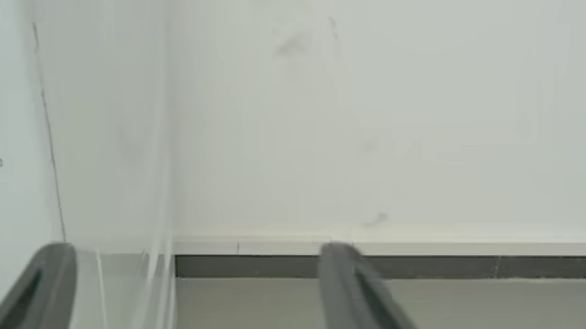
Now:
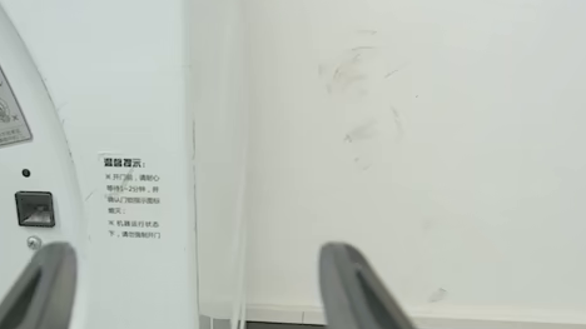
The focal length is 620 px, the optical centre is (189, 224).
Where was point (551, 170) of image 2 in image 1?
[495, 81]
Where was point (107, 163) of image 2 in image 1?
out of view
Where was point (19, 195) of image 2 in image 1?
out of view
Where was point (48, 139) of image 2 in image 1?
out of view
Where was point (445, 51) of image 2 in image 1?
out of view
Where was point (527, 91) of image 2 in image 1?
out of view
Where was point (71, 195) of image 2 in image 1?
out of view
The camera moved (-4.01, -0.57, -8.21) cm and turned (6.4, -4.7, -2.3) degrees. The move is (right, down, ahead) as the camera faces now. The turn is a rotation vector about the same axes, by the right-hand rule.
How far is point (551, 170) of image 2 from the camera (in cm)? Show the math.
Same point in image 1: (495, 81)
Lens distortion: small
With the camera's turn undone = (495, 81) rotated by (-6.4, 4.7, 2.3) degrees = (559, 161)
Shift in y = 161 − 170 = -9 px, too small to triangulate
Depth ≈ 89.2 cm
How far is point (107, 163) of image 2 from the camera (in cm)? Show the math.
Same point in image 1: out of view, so can't triangulate
Depth ≈ 33.4 cm
